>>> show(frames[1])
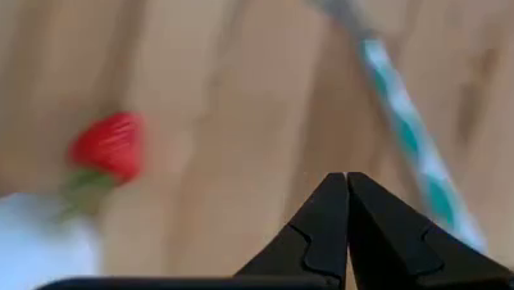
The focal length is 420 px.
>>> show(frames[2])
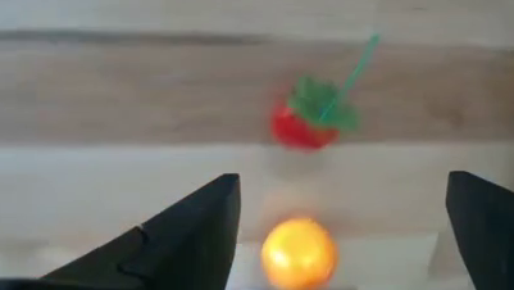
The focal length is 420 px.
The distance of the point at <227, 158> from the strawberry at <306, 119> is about 3.8 cm.
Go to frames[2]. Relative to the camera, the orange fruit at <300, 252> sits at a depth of 17.4 cm.
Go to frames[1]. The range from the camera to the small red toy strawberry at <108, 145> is 19.5 cm.
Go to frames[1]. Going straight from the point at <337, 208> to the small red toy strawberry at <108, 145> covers 14.1 cm.
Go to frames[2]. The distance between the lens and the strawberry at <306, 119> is 16.6 cm.
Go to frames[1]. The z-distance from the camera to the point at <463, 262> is 5.8 cm.
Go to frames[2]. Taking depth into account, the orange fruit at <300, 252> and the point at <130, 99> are 9.0 cm apart.
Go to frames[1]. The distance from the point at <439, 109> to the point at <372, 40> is 4.9 cm.
